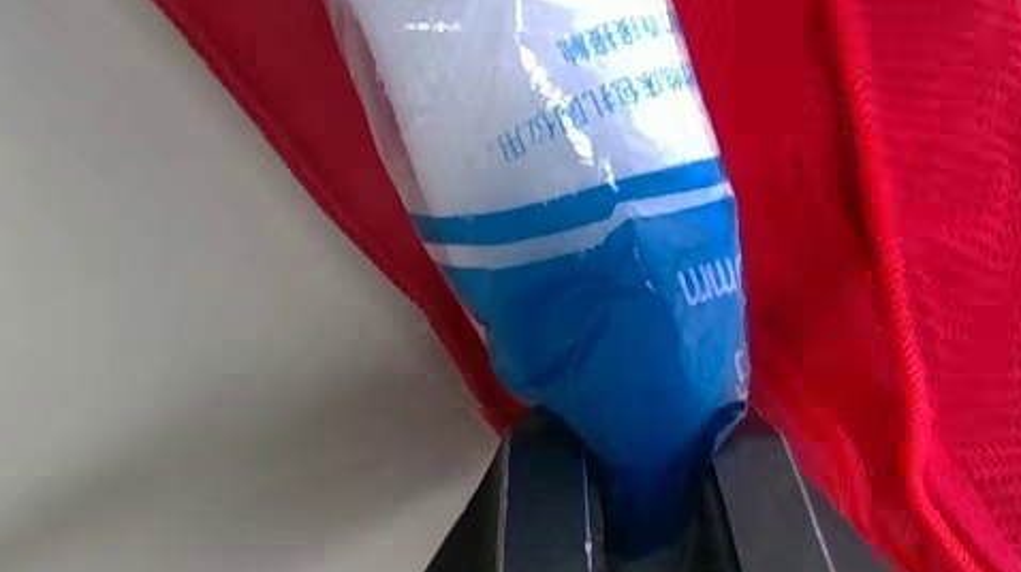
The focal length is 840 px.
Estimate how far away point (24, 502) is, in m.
0.091
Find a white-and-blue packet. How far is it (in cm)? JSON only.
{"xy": [530, 118], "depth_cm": 6.9}
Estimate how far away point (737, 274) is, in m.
0.076
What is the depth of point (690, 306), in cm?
7.2
